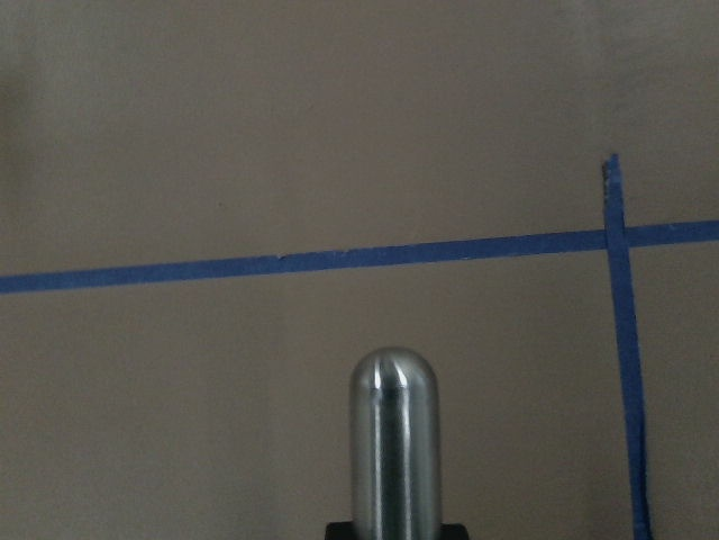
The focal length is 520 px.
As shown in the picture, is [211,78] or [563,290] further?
[211,78]

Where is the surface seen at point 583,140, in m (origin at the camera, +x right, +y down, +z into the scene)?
(0.110, -0.065, 0.256)

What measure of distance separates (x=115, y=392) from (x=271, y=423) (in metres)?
0.086

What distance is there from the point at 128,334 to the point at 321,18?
0.195 m

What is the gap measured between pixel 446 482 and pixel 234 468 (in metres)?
0.108

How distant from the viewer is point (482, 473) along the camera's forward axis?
0.839 feet

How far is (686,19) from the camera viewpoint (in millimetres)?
252

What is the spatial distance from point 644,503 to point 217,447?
211 mm

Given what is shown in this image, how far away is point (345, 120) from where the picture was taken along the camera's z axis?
26.9 centimetres

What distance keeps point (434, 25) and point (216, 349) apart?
0.658ft

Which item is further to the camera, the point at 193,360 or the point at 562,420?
the point at 193,360

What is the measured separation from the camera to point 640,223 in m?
0.252

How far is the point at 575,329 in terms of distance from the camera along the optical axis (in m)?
0.253

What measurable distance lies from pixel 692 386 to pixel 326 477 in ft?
0.599

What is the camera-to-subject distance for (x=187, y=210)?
276 mm

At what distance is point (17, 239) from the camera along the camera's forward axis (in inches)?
11.23

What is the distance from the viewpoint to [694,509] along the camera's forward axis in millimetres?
245

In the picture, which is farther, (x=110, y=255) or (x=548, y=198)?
(x=110, y=255)

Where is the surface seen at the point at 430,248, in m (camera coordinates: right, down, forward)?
(0.036, -0.012, 0.262)

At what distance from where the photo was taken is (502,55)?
262 mm

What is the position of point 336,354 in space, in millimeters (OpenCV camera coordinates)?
(-12, 42, 265)
